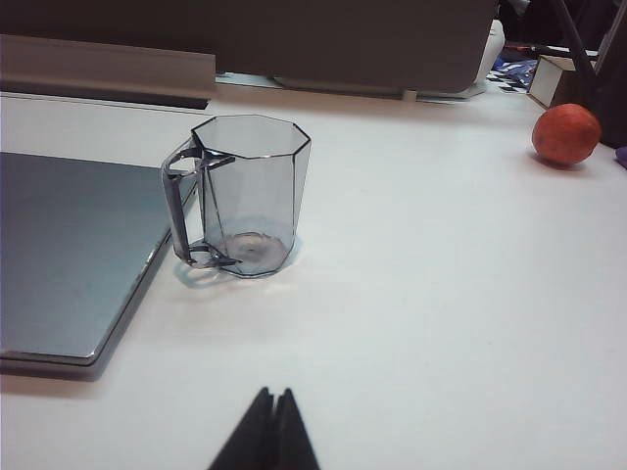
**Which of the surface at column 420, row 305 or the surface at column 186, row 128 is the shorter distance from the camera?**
The surface at column 420, row 305

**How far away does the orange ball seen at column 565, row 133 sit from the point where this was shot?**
About 54.7cm

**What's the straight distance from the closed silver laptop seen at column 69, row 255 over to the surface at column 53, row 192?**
About 9.3cm

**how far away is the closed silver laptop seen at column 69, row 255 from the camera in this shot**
About 30.6cm

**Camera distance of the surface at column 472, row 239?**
About 41.2cm

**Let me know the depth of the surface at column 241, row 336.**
About 28.7cm

